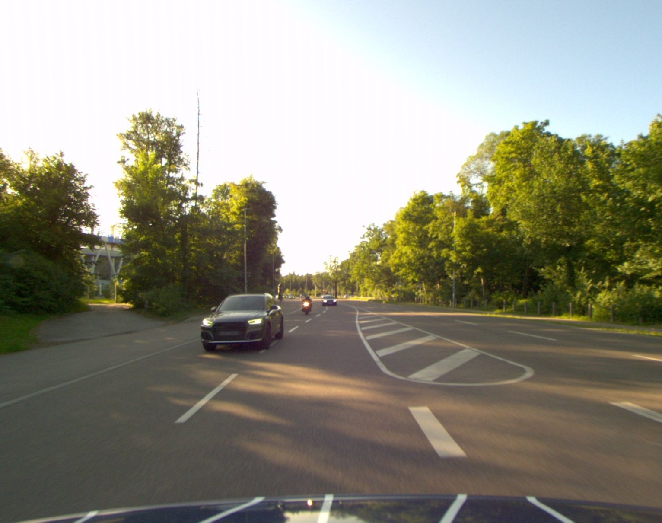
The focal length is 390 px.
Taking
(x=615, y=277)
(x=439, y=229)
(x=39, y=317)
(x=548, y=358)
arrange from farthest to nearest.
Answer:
(x=439, y=229)
(x=615, y=277)
(x=39, y=317)
(x=548, y=358)

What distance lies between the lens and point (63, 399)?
6628 millimetres

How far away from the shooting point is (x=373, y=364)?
9.06 metres

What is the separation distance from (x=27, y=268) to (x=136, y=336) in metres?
9.61

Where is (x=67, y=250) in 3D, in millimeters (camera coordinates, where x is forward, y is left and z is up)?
(29920, 19960, 772)

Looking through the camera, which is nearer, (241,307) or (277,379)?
(277,379)

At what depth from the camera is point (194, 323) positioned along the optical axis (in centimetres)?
2483

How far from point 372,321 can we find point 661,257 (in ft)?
52.8

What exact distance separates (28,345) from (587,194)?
29.4 m

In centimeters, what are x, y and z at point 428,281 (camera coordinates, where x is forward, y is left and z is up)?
(5373, -1330, -293)

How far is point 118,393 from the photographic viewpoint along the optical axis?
6.93 metres

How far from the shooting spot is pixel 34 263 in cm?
2256

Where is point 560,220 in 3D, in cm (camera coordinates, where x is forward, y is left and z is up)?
(2430, -1397, 240)

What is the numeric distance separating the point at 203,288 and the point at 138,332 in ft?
71.2

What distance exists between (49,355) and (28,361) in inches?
47.9

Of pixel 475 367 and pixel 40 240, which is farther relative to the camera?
pixel 40 240

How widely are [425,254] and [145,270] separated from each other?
45.3 m

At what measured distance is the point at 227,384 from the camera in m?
7.30

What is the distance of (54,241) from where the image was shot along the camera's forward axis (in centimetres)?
2624

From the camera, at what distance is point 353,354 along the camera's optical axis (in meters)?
10.8

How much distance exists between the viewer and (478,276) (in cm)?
4565

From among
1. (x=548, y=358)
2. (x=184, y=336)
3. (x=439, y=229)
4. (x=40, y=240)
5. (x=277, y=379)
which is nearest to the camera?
(x=277, y=379)

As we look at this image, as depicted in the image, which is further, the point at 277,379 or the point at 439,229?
the point at 439,229
